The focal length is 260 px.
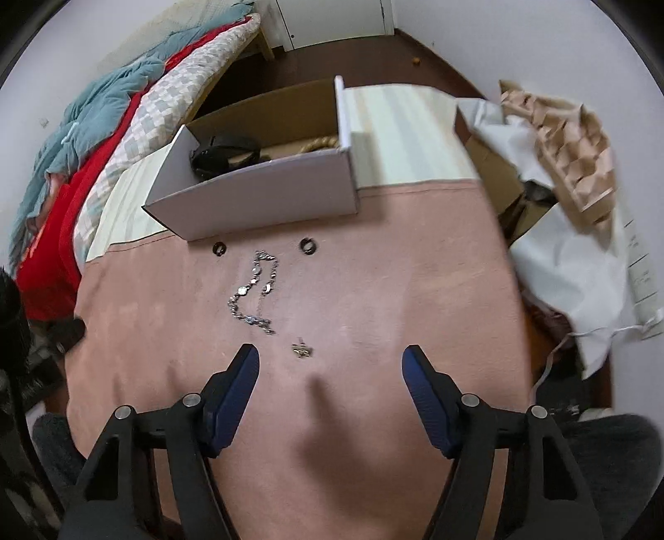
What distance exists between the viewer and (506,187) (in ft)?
1.55

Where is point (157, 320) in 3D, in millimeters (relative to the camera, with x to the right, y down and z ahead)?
(-167, 37, 206)

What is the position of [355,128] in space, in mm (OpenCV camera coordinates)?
(27, -168, 242)

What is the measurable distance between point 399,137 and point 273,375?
24.7 cm

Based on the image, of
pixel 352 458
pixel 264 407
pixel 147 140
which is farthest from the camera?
pixel 147 140

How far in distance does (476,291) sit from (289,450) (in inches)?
6.72

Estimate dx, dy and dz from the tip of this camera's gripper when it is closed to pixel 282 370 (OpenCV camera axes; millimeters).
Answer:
(-34, 25, 39)

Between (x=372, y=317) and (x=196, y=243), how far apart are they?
18.1cm

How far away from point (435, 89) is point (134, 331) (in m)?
1.40

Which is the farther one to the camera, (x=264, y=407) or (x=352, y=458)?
(x=264, y=407)

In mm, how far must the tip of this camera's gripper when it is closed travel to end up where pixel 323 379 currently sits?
43

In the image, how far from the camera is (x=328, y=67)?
3.739ft

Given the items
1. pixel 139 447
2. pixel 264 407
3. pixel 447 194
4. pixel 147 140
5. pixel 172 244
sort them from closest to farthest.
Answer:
1. pixel 139 447
2. pixel 264 407
3. pixel 447 194
4. pixel 172 244
5. pixel 147 140

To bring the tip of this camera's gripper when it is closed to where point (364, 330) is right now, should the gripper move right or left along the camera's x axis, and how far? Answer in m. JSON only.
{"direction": "right", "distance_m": 0.022}

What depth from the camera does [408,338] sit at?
0.16 metres

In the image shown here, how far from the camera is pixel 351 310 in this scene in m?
0.17

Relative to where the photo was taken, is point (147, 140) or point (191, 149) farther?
point (147, 140)

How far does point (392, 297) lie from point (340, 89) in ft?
0.57

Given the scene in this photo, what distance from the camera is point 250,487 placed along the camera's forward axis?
0.455 ft

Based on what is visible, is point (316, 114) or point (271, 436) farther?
point (316, 114)

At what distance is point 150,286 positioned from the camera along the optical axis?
222 millimetres

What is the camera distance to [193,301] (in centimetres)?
20.4

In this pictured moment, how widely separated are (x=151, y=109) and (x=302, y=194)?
2.070 feet

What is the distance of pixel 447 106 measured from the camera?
277mm

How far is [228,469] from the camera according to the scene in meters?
0.15

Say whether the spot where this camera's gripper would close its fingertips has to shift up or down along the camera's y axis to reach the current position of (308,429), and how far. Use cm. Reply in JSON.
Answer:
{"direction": "down", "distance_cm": 6.1}

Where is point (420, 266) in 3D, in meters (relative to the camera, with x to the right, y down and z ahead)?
(0.065, -0.012, 0.176)
